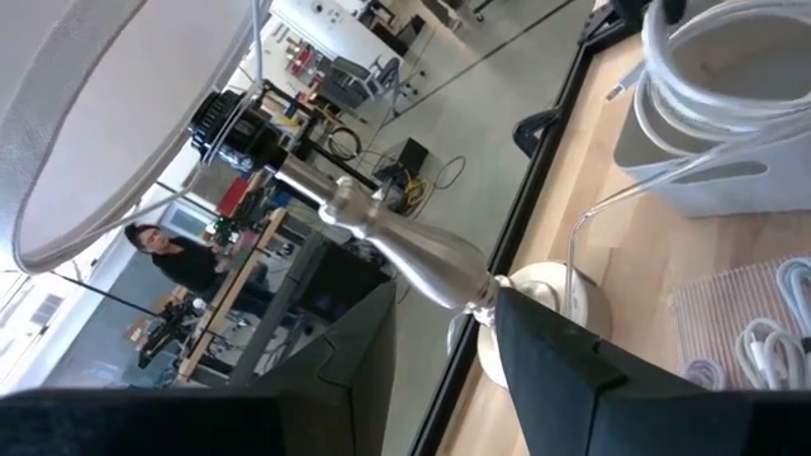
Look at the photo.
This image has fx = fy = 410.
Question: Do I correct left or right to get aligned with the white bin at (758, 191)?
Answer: right

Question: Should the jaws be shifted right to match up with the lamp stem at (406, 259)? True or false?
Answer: false

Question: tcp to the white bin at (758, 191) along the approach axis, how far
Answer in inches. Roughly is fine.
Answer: approx. 7 in

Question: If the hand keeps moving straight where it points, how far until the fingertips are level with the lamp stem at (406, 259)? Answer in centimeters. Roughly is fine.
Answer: approx. 20 cm

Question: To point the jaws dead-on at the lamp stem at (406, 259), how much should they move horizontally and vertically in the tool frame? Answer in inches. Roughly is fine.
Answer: left: 1 in / down: 3 in

